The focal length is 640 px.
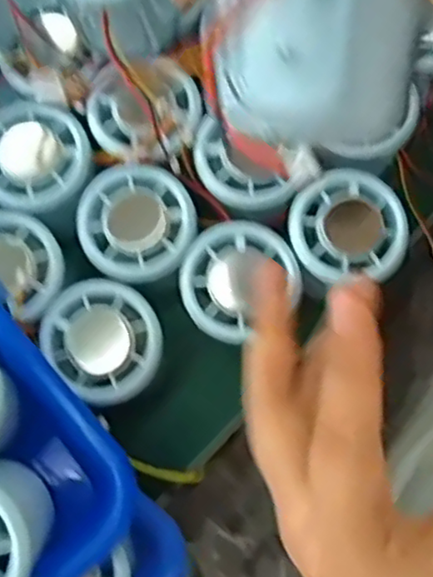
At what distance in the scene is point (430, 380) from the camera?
20.35 inches

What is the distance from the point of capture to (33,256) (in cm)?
31.9

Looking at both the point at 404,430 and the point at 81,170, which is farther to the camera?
the point at 404,430

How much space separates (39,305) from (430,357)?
13.20 inches

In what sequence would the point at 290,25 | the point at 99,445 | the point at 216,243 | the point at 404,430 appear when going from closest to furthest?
1. the point at 290,25
2. the point at 99,445
3. the point at 216,243
4. the point at 404,430

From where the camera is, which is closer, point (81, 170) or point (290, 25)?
point (290, 25)

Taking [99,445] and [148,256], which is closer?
[99,445]

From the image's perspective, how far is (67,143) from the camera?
13.01 inches

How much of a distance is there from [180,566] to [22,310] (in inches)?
5.86

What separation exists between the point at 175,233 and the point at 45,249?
6.4 cm

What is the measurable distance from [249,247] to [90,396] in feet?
0.342

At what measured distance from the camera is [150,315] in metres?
0.310

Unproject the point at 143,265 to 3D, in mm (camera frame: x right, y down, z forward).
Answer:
(-35, -11, 317)

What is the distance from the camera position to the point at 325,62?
0.501 feet

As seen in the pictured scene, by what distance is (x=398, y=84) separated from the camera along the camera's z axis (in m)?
0.165

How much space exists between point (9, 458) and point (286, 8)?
22.3cm

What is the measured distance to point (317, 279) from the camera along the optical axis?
31.2cm

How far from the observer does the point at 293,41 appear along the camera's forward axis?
0.152 metres

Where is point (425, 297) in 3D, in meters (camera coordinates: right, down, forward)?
(0.175, 0.008, 0.532)

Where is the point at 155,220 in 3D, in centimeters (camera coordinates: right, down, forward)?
(-3.0, -3.3, 31.9)

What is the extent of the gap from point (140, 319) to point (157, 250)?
0.035 meters

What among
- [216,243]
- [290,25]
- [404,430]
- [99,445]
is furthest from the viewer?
[404,430]

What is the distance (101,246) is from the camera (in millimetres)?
319
